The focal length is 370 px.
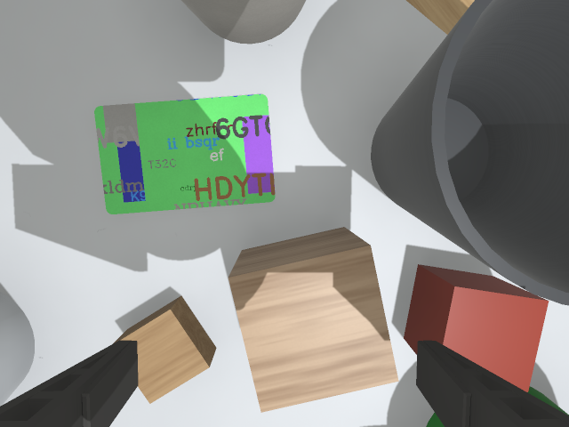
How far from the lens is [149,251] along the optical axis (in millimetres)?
192

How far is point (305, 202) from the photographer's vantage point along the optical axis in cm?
19.2

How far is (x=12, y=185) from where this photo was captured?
0.19m

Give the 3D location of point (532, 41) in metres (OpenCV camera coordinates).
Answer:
(0.085, -0.059, 0.127)

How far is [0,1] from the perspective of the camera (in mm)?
180

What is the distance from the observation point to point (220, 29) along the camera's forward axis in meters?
0.16

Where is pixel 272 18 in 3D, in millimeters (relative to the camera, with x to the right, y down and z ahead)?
(-5, -77, 147)

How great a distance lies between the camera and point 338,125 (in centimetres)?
18.9

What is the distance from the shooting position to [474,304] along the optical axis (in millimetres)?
156

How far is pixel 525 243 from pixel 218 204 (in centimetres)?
13.3

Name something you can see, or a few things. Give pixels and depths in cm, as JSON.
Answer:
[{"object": "cup", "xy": [490, 141], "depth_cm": 18.5}, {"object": "cube", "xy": [312, 318], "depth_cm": 14.1}, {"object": "card", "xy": [185, 154], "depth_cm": 18.8}, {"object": "block", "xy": [169, 349], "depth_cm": 17.6}]

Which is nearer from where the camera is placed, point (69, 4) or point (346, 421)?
point (69, 4)

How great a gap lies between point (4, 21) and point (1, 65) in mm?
21

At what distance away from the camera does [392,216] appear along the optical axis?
193mm

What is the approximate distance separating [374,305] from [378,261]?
0.06 m

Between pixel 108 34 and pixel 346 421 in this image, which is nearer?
pixel 108 34

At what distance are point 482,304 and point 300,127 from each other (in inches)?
4.52
